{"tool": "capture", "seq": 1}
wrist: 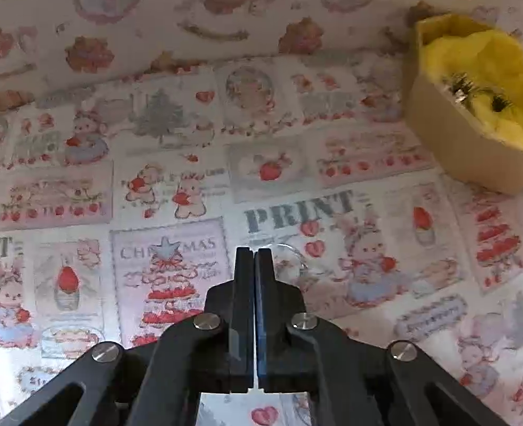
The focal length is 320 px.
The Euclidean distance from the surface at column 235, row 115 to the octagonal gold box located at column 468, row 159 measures 132mm.
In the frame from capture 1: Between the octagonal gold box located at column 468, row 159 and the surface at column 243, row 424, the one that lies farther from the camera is the octagonal gold box located at column 468, row 159.
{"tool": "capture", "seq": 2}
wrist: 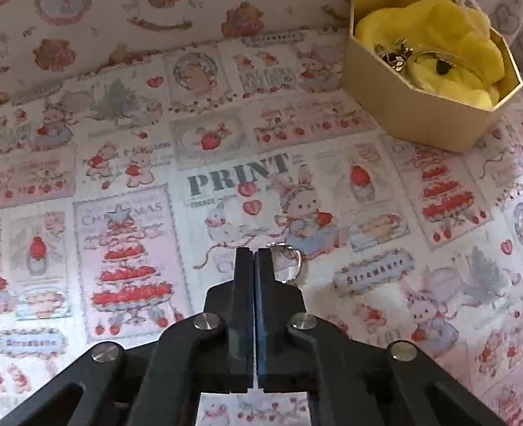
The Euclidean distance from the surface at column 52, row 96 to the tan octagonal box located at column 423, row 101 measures 230mm.
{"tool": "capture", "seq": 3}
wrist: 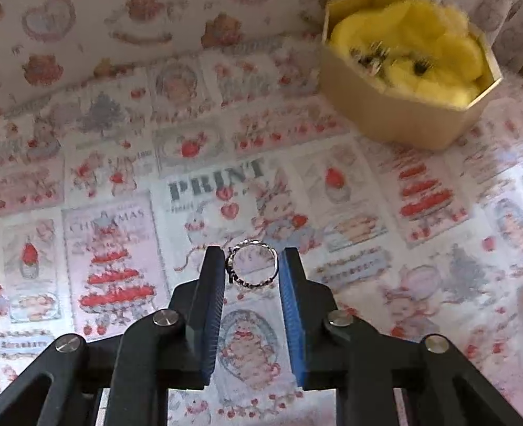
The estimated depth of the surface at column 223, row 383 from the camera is 132mm.
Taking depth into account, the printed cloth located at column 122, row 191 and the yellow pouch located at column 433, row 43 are 232mm apart.
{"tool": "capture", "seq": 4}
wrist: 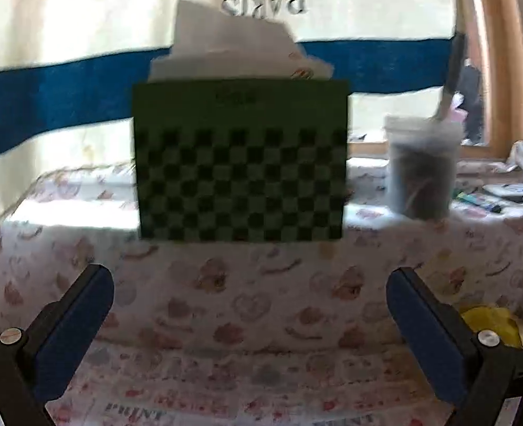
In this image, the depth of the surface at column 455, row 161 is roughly 300mm.
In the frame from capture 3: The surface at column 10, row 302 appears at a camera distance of 134mm.
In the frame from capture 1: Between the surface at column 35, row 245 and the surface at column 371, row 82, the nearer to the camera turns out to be the surface at column 35, row 245.
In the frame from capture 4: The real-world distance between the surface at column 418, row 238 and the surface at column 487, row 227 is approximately 92mm.
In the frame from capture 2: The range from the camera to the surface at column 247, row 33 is 201mm.
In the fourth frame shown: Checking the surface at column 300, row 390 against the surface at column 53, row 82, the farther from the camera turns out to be the surface at column 300, row 390.
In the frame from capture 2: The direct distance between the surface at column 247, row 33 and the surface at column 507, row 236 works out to 220mm.
